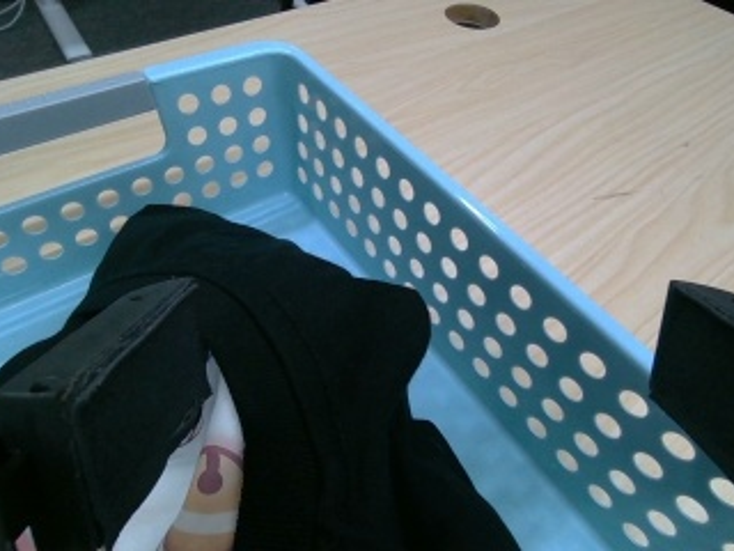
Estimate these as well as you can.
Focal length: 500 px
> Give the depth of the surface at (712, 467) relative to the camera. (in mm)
125
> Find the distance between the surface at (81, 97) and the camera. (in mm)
193
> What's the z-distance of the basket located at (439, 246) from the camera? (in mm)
189
